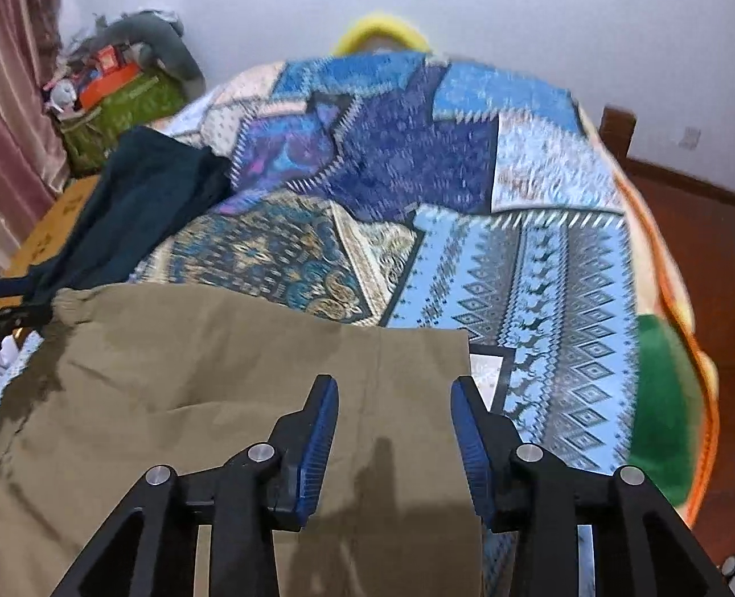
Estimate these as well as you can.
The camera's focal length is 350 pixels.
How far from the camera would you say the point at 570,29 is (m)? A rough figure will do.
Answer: About 0.77 meters
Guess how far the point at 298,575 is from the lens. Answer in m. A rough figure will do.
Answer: About 0.12 meters
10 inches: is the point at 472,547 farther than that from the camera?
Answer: Nope
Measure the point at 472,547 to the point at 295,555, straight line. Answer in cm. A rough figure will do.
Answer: About 8 centimeters
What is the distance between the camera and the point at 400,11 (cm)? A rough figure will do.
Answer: About 92 centimeters
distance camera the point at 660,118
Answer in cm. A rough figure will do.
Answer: About 86 centimeters
